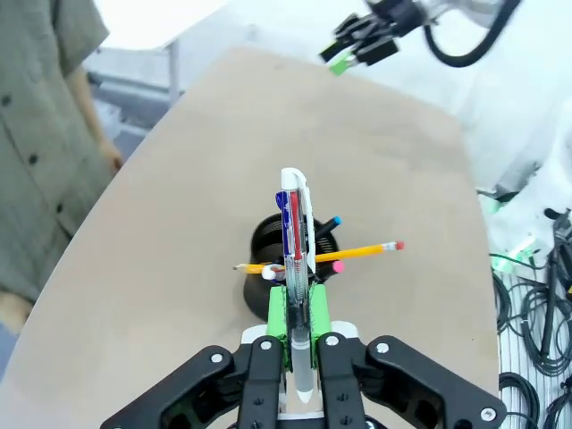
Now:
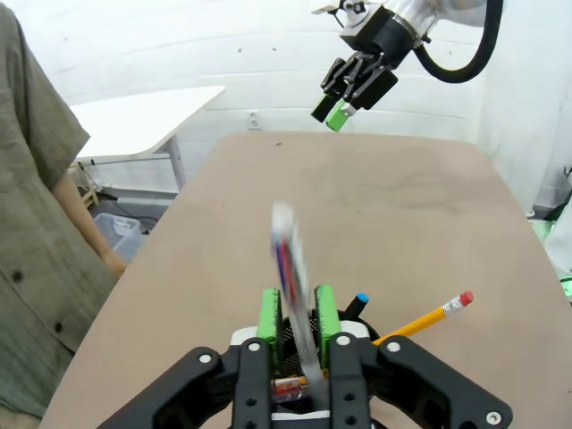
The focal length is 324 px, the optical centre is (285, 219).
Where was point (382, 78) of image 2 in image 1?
[387, 45]
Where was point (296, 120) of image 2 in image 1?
[293, 38]
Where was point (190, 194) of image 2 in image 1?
[191, 101]
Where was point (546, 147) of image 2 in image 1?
[524, 137]
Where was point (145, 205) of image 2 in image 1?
[128, 93]
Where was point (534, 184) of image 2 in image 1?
[502, 165]
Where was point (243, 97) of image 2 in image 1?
[247, 8]
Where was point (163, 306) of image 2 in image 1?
[164, 196]
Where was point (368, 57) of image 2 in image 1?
[381, 23]
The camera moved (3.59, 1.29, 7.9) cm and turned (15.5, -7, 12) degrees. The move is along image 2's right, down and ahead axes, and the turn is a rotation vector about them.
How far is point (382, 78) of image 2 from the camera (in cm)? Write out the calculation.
Match in image 1: (387, 45)
Lens distortion: too large to triangulate
Depth ≈ 35.7 cm
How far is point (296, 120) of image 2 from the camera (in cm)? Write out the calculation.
Match in image 1: (293, 38)
Lens distortion: too large to triangulate
Depth ≈ 167.0 cm
